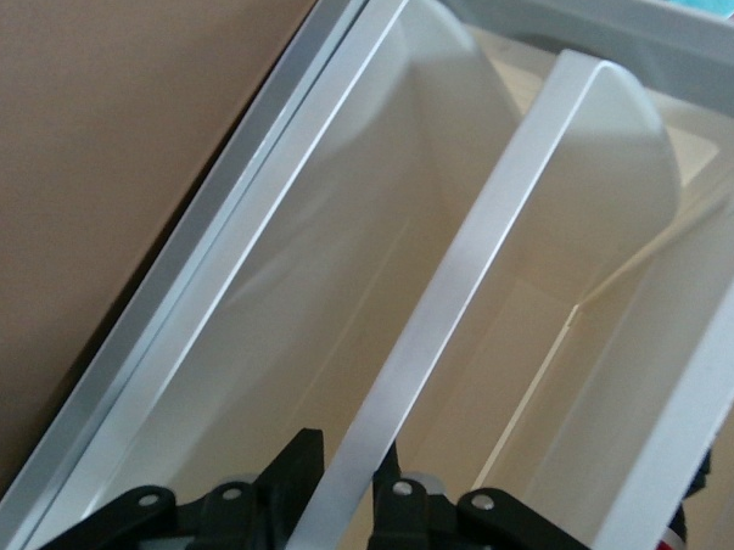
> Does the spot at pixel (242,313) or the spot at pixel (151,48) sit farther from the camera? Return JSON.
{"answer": "spot at pixel (242,313)"}
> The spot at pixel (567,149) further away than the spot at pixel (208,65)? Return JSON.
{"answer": true}
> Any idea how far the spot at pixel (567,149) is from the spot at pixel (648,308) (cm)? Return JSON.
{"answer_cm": 7.0}
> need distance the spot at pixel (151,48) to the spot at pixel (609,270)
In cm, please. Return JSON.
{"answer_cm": 27.6}
